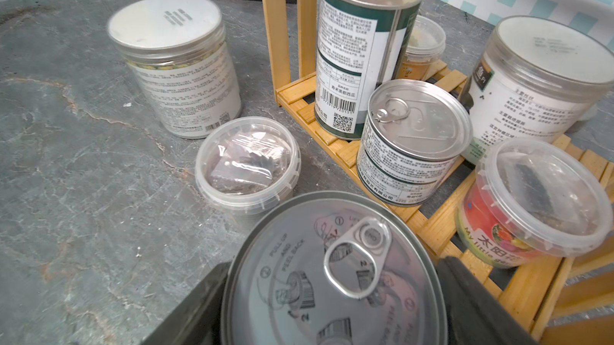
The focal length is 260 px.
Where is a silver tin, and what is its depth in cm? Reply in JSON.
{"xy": [293, 326], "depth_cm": 7.3}
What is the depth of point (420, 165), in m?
0.174
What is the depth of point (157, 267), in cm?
18.8
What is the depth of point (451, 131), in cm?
18.3
